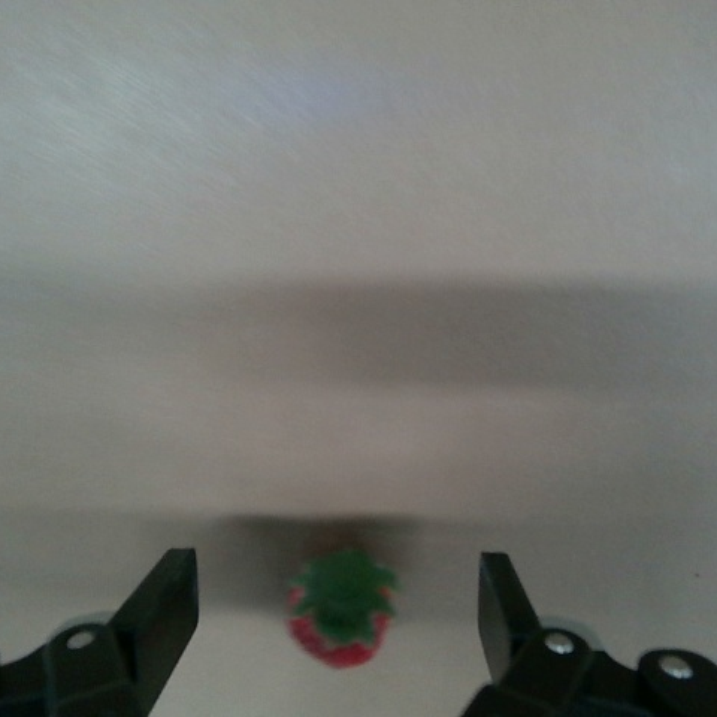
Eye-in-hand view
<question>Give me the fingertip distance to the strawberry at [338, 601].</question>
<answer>0.009 m</answer>
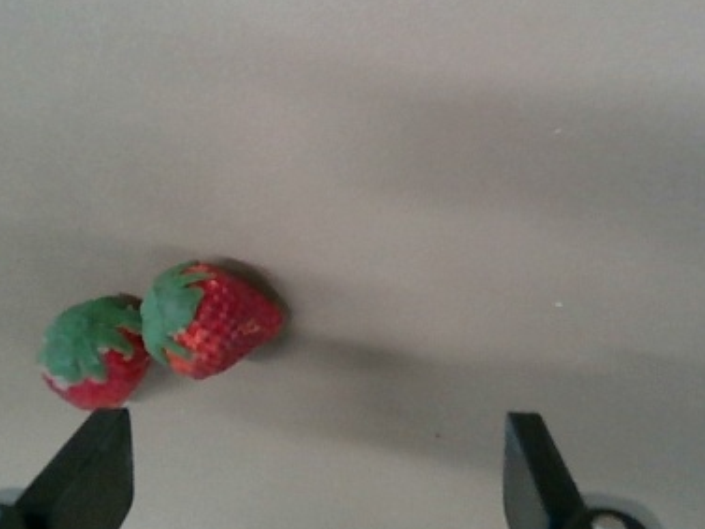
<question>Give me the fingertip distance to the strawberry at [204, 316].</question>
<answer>0.052 m</answer>
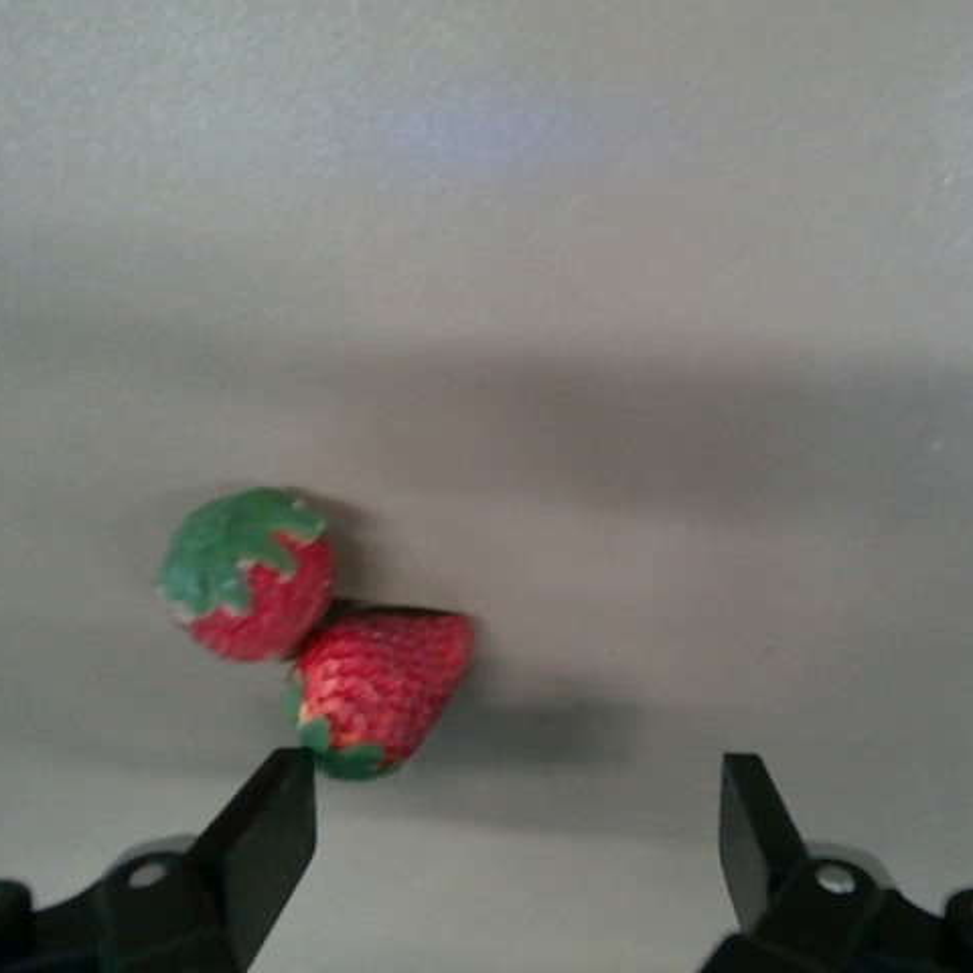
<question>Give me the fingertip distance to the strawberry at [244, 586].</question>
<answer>0.069 m</answer>
